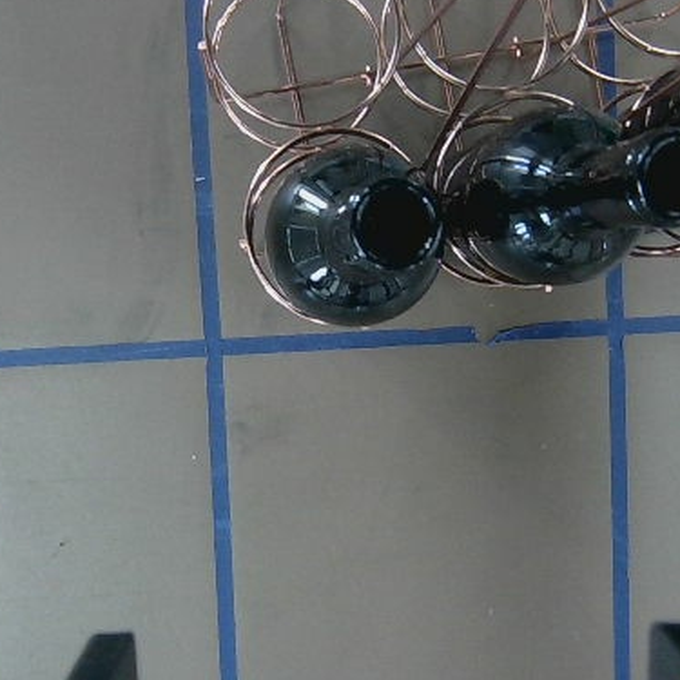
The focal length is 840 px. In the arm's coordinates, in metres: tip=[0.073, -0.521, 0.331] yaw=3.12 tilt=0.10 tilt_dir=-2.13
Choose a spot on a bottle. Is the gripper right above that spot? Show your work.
Bottle: pixel (354, 218)
Where the gripper would land: (318, 433)
Offset right in the image: about 0.001 m
Offset up in the image: about 0.091 m
Image right, in the arm's axes = (cos(yaw), sin(yaw)) = (cos(3.12), sin(3.12)) = (-1.000, 0.022)
Image up, in the arm's axes = (-sin(yaw), cos(yaw)) = (-0.022, -1.000)
Move = offset right * image right + offset up * image up = 0.001 * (-1.000, 0.022) + 0.091 * (-0.022, -1.000) = (-0.003, -0.091) m
Target = tip + move = (0.073, -0.521) + (-0.003, -0.091) = (0.070, -0.612) m
Distance to move = sqrt((-0.003)^2 + (-0.091)^2) = 0.091 m
Lined up (within 0.02 m)? 0.091 >= 0.02, so no
